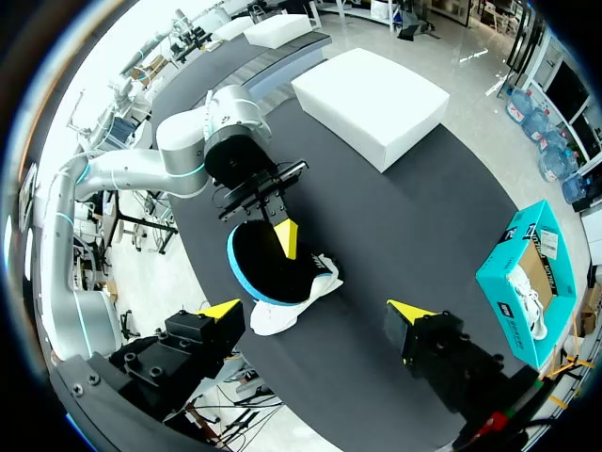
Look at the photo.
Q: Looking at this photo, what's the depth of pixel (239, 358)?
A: about 91.4 cm
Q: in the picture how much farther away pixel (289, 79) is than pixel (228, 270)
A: about 11.0 cm
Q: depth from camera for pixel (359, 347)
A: about 44.6 cm
